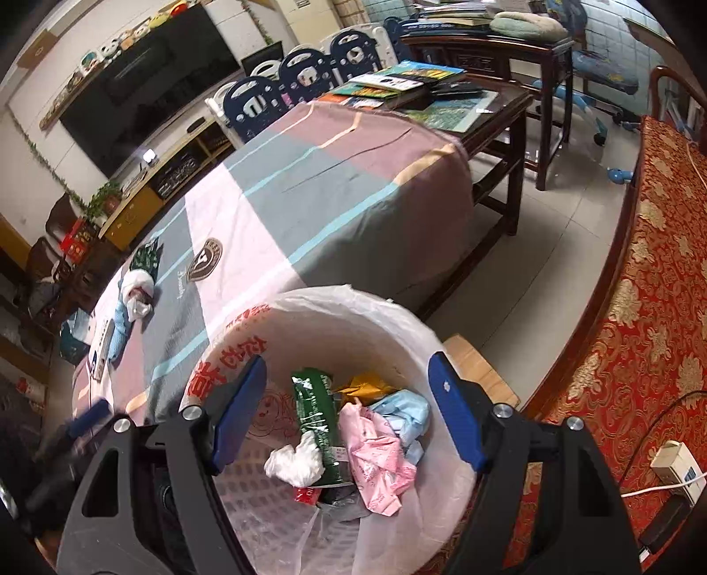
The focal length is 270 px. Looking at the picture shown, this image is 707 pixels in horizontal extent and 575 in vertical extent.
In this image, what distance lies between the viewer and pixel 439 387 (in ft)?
0.34

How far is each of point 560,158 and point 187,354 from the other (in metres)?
1.37

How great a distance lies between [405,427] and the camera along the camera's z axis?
0.25 metres

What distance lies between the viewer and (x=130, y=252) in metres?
1.90

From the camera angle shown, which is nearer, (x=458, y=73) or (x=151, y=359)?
(x=151, y=359)

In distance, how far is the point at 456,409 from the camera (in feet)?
0.28

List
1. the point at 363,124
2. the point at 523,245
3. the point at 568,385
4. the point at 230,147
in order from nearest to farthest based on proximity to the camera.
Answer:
the point at 568,385, the point at 363,124, the point at 523,245, the point at 230,147

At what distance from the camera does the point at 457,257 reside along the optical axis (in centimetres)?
41.2

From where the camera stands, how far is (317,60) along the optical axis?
1219mm

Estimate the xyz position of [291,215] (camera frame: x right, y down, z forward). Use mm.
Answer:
(-77, -94, 344)

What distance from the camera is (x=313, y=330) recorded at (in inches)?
10.65

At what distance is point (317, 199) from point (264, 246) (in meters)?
0.09

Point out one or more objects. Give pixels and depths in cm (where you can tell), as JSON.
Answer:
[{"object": "red patterned sofa", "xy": [641, 310]}, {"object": "lined trash bin", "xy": [398, 319], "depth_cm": 20.2}, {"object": "green snack bag", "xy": [316, 416], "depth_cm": 26.4}, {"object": "white tissue wad", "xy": [294, 462], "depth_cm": 22.6}]

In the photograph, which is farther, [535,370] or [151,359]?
[535,370]

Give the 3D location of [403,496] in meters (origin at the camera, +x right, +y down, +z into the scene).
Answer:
(0.051, 0.202, 0.202)

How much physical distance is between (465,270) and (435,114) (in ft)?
1.33

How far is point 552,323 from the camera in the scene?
0.55 meters

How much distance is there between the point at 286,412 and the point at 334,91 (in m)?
0.67
